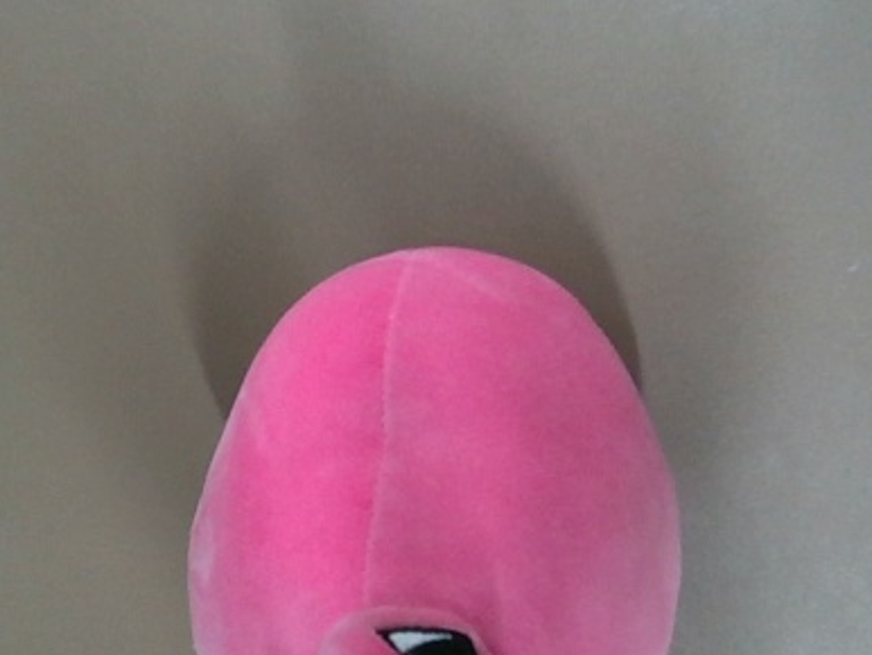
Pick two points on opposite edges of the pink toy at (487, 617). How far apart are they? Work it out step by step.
Actual size ≈ 12.9 cm
Endpoints: (190, 617), (674, 617)
Apparent size = 674 − 190 = 484 px
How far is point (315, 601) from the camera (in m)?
0.20
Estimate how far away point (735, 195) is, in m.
0.26
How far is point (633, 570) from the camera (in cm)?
21.7
